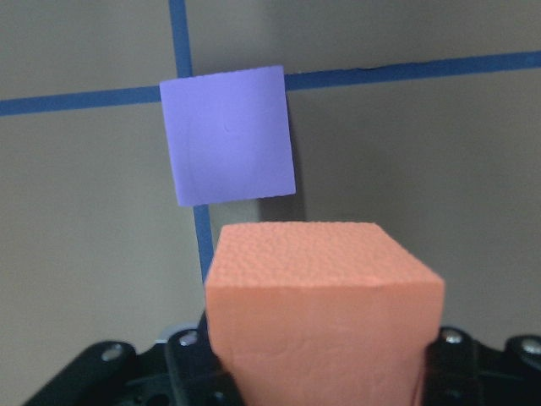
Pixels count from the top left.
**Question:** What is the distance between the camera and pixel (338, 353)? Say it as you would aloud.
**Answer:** Ninety-nine millimetres

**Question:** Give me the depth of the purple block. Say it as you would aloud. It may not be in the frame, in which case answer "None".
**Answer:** One hundred eighty-seven millimetres

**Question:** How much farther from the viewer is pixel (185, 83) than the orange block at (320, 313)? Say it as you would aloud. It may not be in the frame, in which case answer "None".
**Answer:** Eighty-eight millimetres

